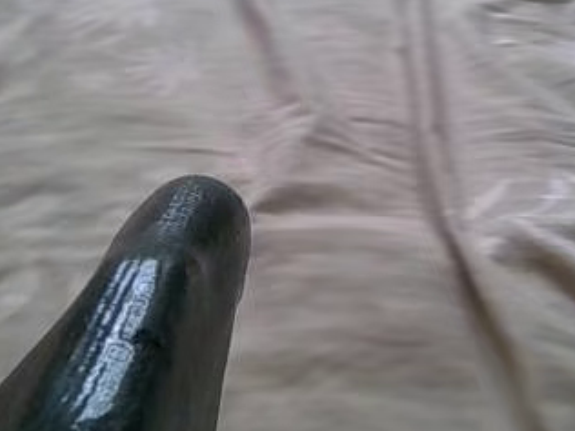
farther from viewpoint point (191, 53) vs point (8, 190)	point (191, 53)
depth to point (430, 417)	32cm
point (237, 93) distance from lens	51cm
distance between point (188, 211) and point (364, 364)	26cm
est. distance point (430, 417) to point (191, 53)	33cm
